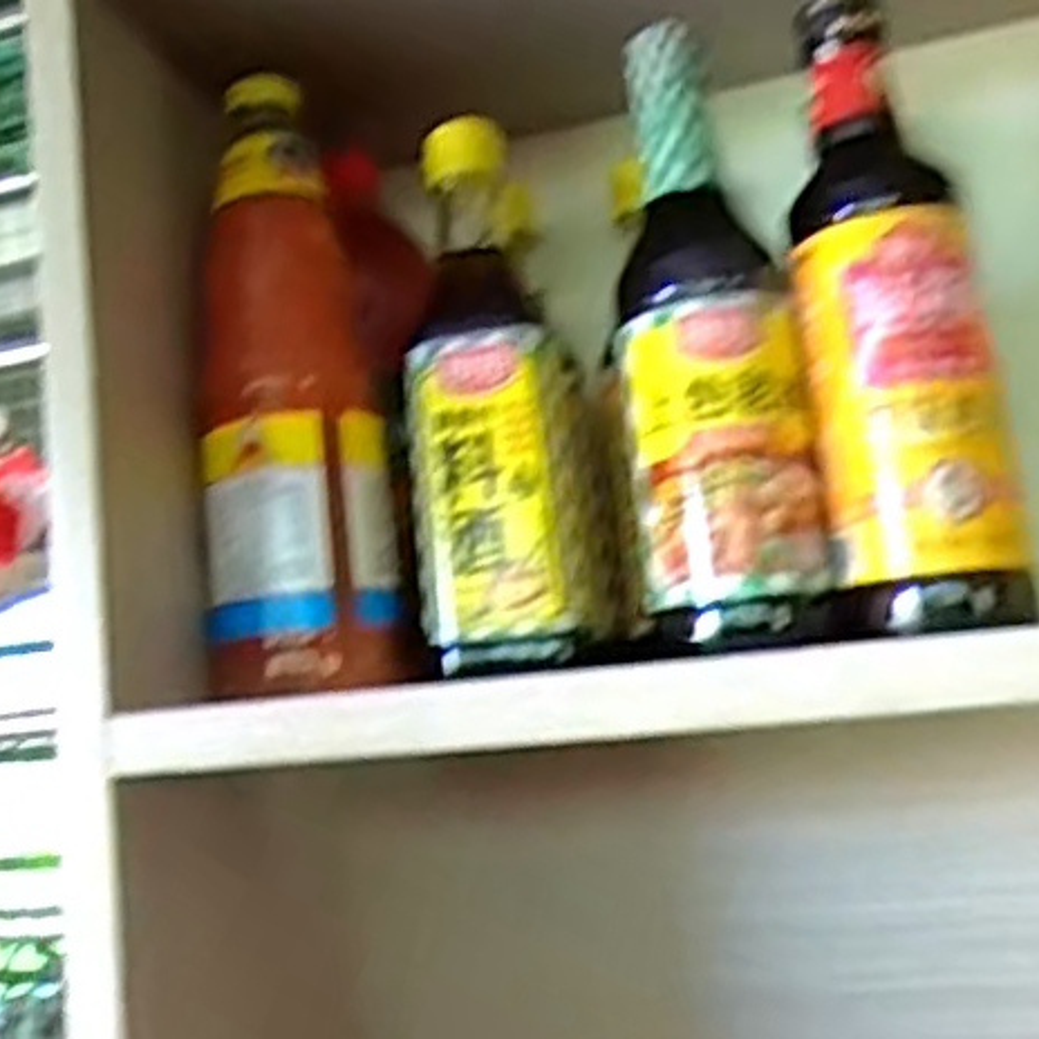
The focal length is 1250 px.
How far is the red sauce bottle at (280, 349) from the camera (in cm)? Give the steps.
Edge pixels: (280, 74), (276, 695)
True size: about 26.2 cm
Size in the image = sqrt((280 - 276)^2 + (695 - 74)^2) = 621 px
Depth = focal length * true size / size in the image = 1250 * 26.2 / 621 = 52.7 cm
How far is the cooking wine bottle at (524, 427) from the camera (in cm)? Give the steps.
Edge pixels: (472, 113), (524, 668)
True size: about 23.2 cm
Size in the image = sqrt((524 - 472)^2 + (668 - 113)^2) = 557 px
Depth = focal length * true size / size in the image = 1250 * 23.2 / 557 = 52.1 cm
